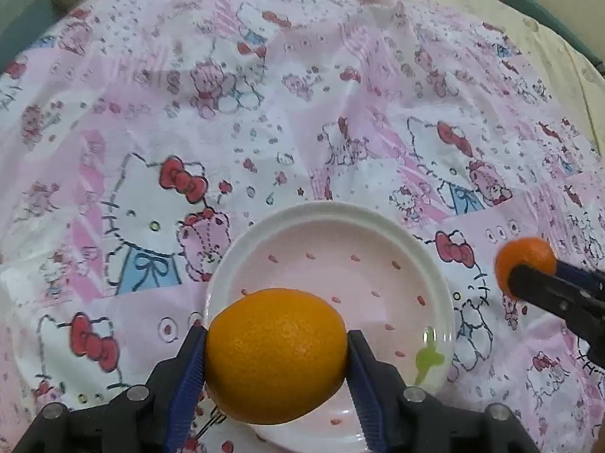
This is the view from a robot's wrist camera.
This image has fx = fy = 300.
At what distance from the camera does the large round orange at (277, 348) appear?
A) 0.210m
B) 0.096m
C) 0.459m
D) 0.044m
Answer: B) 0.096m
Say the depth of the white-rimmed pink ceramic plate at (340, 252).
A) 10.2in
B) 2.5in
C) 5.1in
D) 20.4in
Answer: A) 10.2in
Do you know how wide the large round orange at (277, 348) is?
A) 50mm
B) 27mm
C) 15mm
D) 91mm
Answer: A) 50mm
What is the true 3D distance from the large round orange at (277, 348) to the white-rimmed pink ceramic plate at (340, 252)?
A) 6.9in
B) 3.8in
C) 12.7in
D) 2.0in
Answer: A) 6.9in
